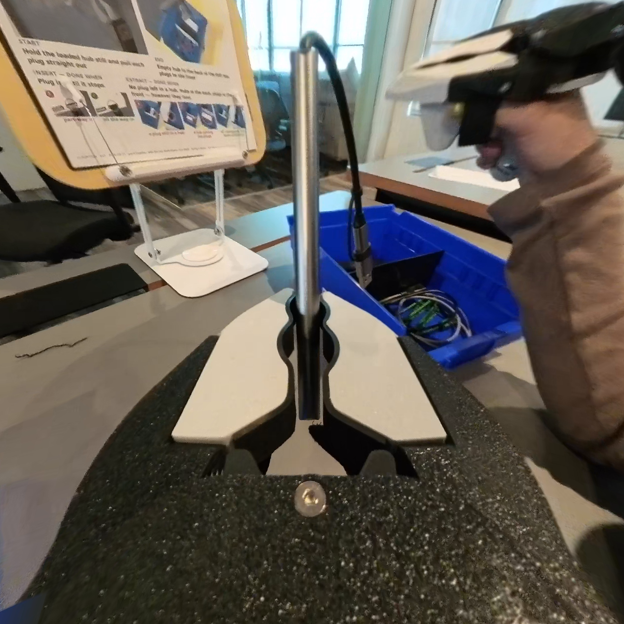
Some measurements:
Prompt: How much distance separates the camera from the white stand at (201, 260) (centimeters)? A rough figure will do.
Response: 48 centimeters

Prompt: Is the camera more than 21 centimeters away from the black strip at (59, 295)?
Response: Yes

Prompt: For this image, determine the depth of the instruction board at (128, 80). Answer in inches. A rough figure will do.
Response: 13 inches

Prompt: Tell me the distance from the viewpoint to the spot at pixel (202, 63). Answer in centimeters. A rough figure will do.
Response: 39 centimeters

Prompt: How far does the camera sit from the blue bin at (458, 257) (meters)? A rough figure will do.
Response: 0.39 meters

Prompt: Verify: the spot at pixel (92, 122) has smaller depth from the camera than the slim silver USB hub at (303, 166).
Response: No

